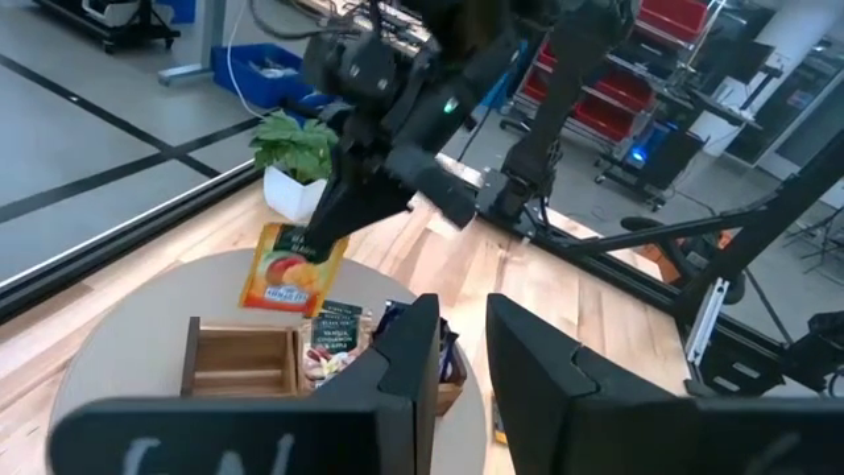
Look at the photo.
- How far are the pincers' tips from the orange-yellow tea sachet in m? Round it. Digits only.
= 0.23
